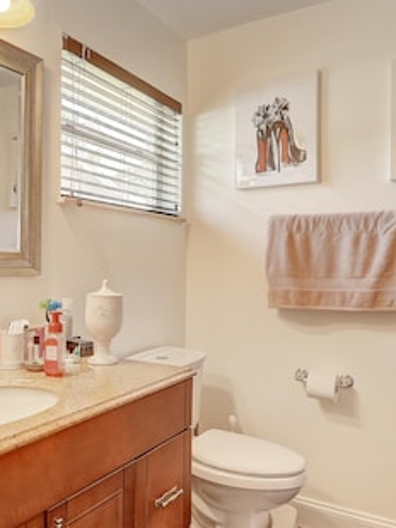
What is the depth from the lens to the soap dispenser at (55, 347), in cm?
144.8
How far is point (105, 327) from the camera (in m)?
1.623
